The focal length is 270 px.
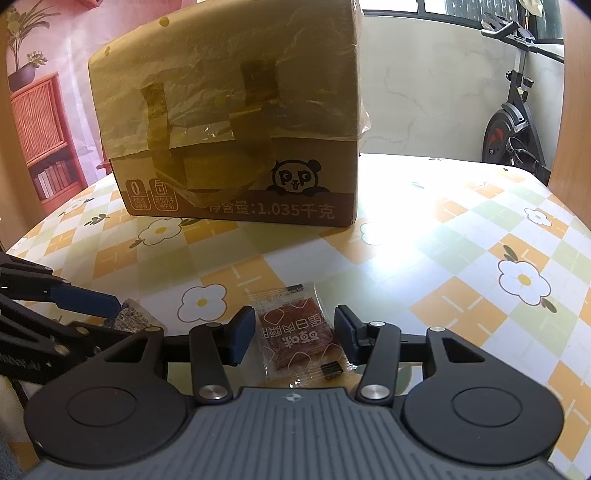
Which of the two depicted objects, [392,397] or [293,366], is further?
[293,366]

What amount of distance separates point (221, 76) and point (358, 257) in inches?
7.06

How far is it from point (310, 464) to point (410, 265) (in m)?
0.18

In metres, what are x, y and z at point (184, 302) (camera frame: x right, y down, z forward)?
(-0.079, 0.040, 0.188)

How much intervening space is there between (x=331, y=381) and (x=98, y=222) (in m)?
0.37

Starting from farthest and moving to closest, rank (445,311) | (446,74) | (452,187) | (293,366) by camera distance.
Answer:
(446,74) → (452,187) → (445,311) → (293,366)

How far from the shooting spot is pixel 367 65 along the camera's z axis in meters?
1.18

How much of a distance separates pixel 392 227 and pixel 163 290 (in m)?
0.20

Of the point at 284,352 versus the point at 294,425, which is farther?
the point at 284,352

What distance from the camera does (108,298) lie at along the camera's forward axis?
0.546ft

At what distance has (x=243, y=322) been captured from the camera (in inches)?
4.27

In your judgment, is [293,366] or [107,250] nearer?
[293,366]

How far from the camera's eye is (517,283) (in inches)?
6.32

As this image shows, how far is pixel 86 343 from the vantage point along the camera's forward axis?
11.6cm

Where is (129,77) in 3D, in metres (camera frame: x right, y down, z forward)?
(-0.154, -0.161, 0.190)

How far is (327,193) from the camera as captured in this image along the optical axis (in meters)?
0.23

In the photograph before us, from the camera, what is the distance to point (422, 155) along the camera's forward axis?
4.521 feet

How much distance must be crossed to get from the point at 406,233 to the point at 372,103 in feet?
4.45

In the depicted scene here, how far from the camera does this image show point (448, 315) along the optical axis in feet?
0.50

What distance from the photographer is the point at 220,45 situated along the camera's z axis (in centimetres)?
16.3

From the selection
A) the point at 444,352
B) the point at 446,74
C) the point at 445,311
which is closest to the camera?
the point at 444,352

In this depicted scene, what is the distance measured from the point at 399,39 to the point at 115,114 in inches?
56.38

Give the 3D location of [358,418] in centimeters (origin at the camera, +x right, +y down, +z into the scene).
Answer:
(1.3, 3.5, 4.8)
